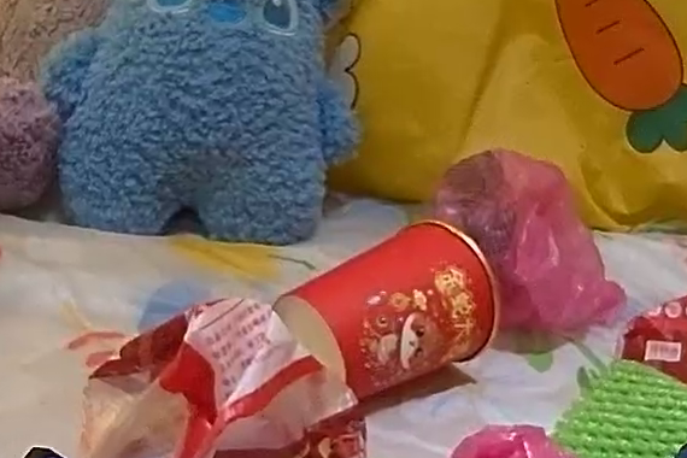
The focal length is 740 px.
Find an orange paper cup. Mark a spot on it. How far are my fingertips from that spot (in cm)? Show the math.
Where the fingertips would meet: pixel (370, 440), depth ≈ 13.1 cm
Orange paper cup: pixel (412, 306), depth ≈ 30.5 cm
Ahead = object depth - fingertip depth = 30.5 - 13.1 = 17.4 cm
Right of the fingertips ≈ 1.7 cm
Down from the fingertips ≈ -1.1 cm
Total distance = √(ahead² + right² + down²) = √(17.4² + 1.7² + (-1.1)²) = 17.5 cm
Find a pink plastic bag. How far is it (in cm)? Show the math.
Position in the image: (512, 204)
Opposite edges: (477, 153), (573, 334)
Size in the image = √((573 - 477)² + (334 - 153)²) = 205 px
Physical size ≈ 11.0 cm
Depth = focal length · physical size / size in the image = 740 · 11.0 / 205 = 39.7 cm
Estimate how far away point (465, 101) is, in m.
0.45
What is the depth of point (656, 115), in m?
0.52
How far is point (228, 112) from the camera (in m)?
0.42
